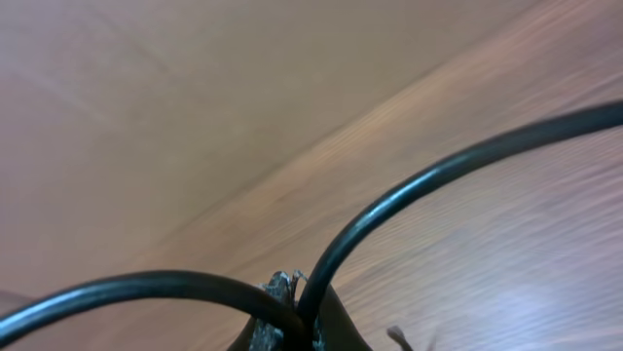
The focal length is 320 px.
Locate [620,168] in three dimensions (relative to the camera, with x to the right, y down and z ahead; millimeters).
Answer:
(285, -5, 287)

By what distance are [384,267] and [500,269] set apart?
0.403 ft

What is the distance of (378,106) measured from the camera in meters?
0.520

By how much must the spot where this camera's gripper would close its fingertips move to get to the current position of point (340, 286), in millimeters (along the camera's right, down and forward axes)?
(40, 108, 307)

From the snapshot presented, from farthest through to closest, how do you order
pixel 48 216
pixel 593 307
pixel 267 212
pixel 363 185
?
pixel 48 216 → pixel 267 212 → pixel 363 185 → pixel 593 307

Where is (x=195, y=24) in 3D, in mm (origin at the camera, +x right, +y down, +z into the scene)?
(-145, -190, 402)

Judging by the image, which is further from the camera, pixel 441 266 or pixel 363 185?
pixel 363 185

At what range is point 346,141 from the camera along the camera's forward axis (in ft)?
1.728

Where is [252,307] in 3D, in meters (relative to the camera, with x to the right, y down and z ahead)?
(-0.012, 0.028, 0.065)

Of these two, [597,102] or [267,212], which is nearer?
[597,102]

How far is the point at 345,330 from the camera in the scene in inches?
2.41

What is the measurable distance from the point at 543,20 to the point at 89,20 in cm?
57.8

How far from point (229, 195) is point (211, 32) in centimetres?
32.7

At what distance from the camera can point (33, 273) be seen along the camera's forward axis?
76.8cm

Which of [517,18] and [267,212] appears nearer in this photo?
[517,18]

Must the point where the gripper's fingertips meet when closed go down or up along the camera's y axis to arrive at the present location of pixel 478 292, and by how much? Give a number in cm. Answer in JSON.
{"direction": "down", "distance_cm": 8.1}

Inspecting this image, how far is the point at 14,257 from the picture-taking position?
71.4cm

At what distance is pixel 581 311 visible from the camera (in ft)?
0.842

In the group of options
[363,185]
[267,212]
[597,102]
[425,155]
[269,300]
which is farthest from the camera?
[267,212]

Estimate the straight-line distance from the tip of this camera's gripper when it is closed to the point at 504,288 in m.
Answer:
0.283

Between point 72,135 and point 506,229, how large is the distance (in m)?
0.616

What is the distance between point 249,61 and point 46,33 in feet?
0.823

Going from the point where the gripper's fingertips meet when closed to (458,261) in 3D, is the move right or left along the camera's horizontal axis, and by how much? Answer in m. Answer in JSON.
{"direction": "right", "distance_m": 0.158}

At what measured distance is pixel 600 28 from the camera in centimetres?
36.0

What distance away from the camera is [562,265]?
27.8 cm

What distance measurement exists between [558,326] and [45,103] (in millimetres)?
663

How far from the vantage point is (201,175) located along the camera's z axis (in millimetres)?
593
